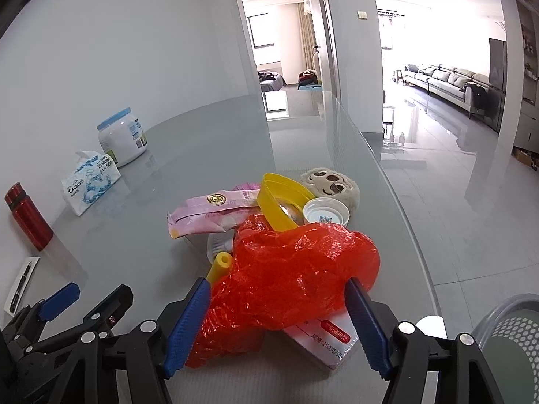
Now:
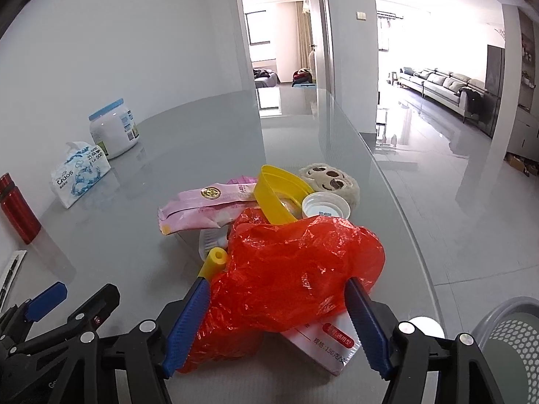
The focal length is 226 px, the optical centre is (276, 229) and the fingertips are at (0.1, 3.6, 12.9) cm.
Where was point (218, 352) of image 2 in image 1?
[223, 348]
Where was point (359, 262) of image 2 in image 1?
[357, 263]
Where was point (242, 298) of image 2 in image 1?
[244, 298]
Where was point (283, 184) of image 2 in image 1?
[284, 190]
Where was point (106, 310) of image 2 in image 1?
[120, 310]
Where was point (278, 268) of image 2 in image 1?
[276, 270]
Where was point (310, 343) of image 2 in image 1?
[309, 339]
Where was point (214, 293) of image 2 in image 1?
[218, 294]
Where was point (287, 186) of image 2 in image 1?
[289, 192]
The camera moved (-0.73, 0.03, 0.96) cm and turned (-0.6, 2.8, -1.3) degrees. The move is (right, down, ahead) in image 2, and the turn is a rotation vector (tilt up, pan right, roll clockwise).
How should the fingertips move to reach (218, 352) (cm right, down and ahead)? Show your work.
In image 1: (223, 348)
Lens distortion: too large to triangulate
Estimated depth ≈ 11.3 cm
Right of the camera ≈ -3.4 cm
Down from the camera ≈ 7.1 cm
Offset = (right, down, depth) − fingertips = (-3.4, 7.1, 11.3) − (0.1, 3.6, 12.9) = (-3.5, 3.5, -1.6) cm
If I closed now, would that point be between the fingertips? no
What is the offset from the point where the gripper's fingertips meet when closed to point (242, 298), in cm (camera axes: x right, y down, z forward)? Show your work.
In image 1: (244, 298)
Lens distortion: small
With the camera's turn undone = (244, 298) rotated by (0.6, -2.8, 1.3) degrees = (231, 295)
Parallax in x = 231 − 242 = -11 px
Pixels from centre = 231 − 276 = -45 px
Depth = (focal length × move right − pixels from centre × move ahead) / parallax = (226 × (-0.73) − (-45) × 0.96) / (-11) = (-164.98 − (-43.2)) / (-11) = -121.78 / (-11) = 11.1 cm
Right of the camera ≈ -1.8 cm
Down from the camera ≈ 3.5 cm
Offset = (right, down, depth) − fingertips = (-1.8, 3.5, 11.1) − (0.1, 3.6, 12.9) = (-1.9, -0.1, -1.8) cm
If I closed now, would that point be between the fingertips? yes
